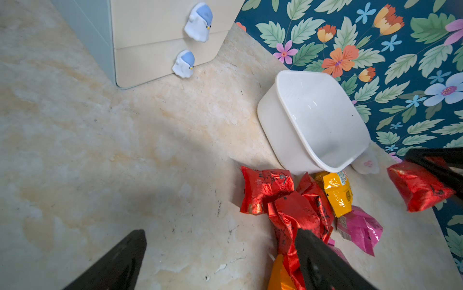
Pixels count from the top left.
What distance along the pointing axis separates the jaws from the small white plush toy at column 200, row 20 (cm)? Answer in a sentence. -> The forward offset of the small white plush toy at column 200, row 20 from the gripper's fingertips along the tool axis is 14.1cm.
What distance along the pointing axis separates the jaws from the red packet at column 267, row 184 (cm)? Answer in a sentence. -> The forward offset of the red packet at column 267, row 184 from the gripper's fingertips along the tool axis is 9.2cm.
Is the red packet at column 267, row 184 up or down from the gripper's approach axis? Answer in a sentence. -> In the gripper frame, pointing straight at the red packet at column 267, row 184 requires the gripper to move down.
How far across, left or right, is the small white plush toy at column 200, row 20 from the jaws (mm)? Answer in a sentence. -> To be in line with the small white plush toy at column 200, row 20, the fingertips should slide 25mm to the left.
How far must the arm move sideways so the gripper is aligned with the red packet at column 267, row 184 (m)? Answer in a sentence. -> Compared with the fingertips, the red packet at column 267, row 184 sits off to the side by 0.052m to the right.
